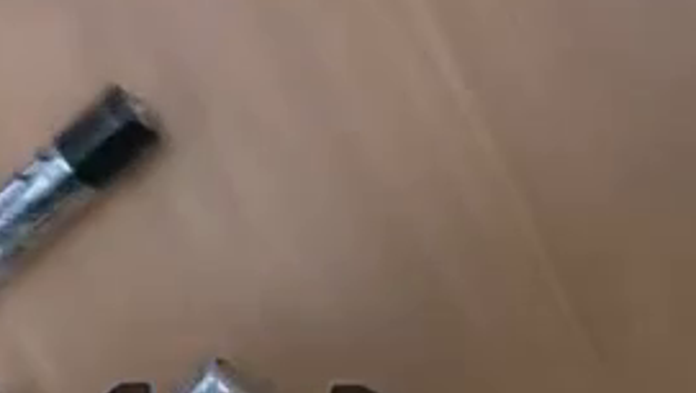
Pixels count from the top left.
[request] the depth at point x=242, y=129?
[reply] about 11.8 centimetres
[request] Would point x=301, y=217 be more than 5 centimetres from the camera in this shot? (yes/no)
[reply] yes
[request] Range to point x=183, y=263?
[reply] about 11.8 centimetres
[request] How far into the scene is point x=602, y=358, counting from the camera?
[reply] about 11.3 centimetres
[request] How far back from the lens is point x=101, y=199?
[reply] about 11.9 centimetres
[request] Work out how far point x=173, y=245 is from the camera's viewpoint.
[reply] about 11.8 centimetres
